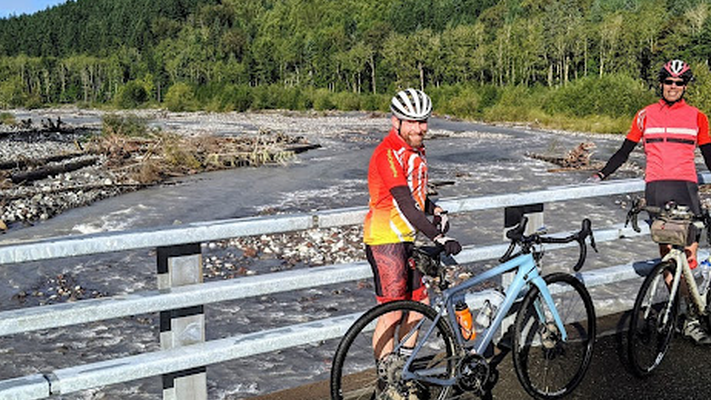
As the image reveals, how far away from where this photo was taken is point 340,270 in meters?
4.43

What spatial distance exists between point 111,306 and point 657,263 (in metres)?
3.73

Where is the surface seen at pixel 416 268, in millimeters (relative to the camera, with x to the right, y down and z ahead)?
(358, 402, 4226)

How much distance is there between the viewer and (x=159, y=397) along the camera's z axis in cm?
788

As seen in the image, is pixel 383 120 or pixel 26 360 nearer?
pixel 26 360

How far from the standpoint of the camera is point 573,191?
550 centimetres

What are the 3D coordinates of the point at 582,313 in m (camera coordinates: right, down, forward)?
(1.59, 0.79, 5.03)

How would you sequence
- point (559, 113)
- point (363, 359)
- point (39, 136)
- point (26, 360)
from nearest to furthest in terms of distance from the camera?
point (363, 359) → point (26, 360) → point (39, 136) → point (559, 113)

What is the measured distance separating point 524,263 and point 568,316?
950mm

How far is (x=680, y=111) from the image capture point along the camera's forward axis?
5566mm

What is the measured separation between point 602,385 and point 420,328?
63.4 inches

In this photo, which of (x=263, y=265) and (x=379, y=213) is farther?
(x=263, y=265)

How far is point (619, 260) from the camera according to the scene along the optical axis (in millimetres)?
13418

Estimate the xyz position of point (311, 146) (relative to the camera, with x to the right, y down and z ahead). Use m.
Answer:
(-2.40, -2.92, 39.38)

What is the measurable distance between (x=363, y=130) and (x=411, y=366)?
180 ft

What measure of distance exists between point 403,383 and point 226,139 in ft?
102

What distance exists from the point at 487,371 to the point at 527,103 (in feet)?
222

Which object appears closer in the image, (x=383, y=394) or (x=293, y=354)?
(x=383, y=394)

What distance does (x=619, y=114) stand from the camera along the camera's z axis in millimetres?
54289

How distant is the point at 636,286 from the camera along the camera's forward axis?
12.0 meters

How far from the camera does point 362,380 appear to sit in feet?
14.1

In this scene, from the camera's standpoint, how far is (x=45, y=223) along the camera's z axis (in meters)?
18.2

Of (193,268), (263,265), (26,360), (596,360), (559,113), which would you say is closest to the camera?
(193,268)
